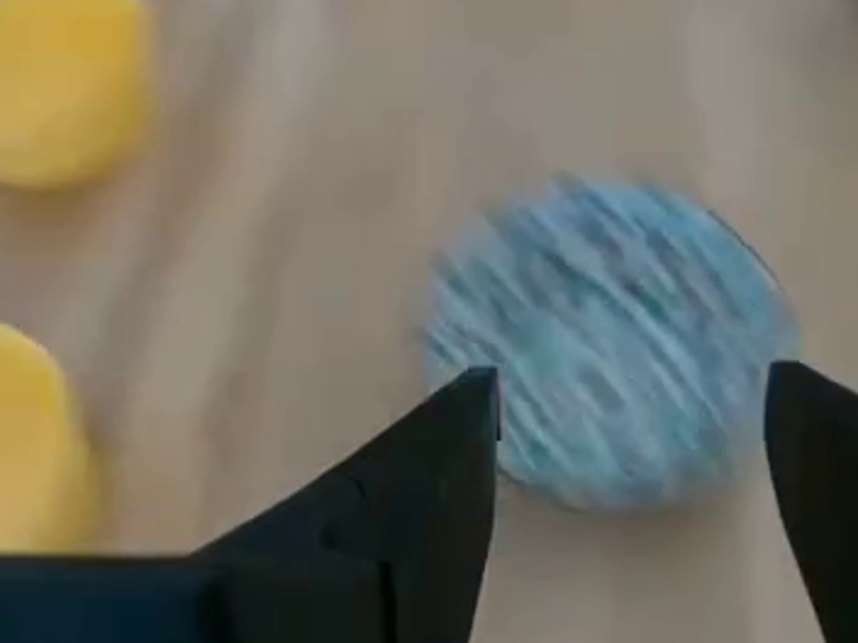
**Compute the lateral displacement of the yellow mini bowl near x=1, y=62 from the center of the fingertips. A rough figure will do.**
292 mm to the left

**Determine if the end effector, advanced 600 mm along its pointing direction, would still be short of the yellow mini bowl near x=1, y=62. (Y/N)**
N

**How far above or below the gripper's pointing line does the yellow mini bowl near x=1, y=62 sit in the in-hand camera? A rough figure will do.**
10 mm up

